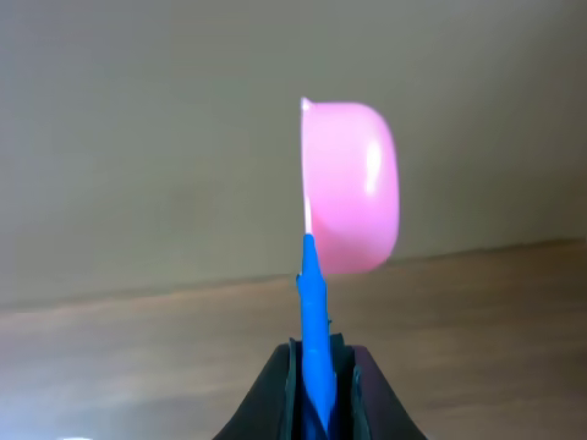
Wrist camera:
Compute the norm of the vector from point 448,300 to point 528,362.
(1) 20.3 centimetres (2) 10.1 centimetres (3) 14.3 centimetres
(3)
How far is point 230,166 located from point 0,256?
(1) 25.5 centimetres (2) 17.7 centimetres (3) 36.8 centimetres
(3)
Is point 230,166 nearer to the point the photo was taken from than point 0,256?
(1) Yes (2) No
(1)
